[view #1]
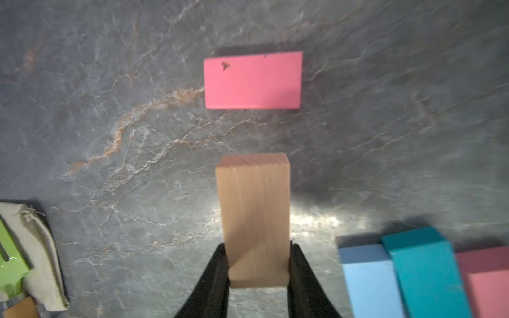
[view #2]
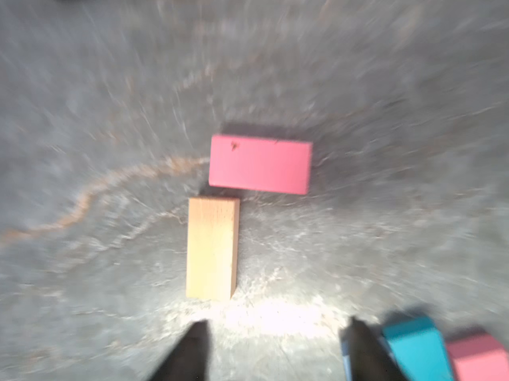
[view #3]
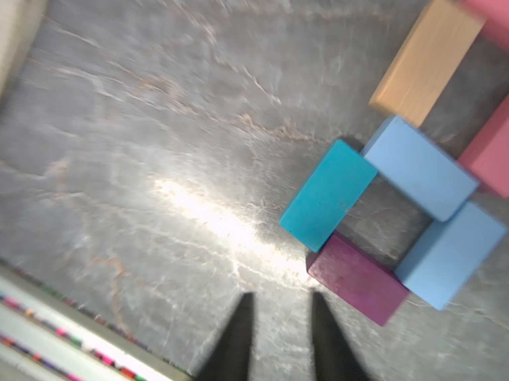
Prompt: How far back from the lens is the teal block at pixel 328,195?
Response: 13.5 cm

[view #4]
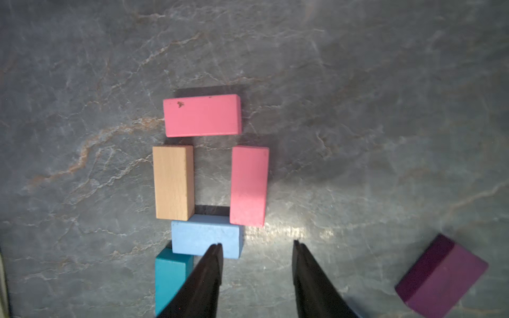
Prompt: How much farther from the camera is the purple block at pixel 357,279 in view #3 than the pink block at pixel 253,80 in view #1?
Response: 3.5 cm

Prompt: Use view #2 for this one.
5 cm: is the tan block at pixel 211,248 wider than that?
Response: No

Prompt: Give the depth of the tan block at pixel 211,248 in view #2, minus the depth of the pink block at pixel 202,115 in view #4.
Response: 2.7 cm

